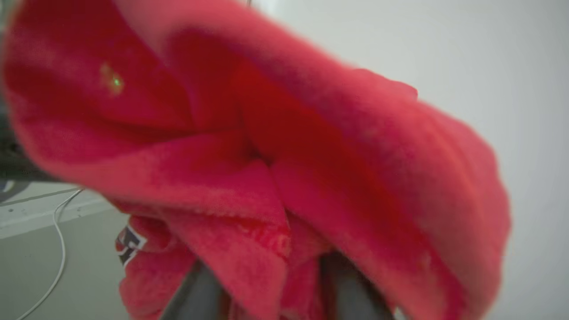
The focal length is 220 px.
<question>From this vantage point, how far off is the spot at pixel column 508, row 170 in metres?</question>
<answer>0.429</answer>
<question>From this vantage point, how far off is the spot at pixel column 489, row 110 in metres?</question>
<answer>0.437</answer>
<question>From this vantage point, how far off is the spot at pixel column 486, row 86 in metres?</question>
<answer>0.432</answer>
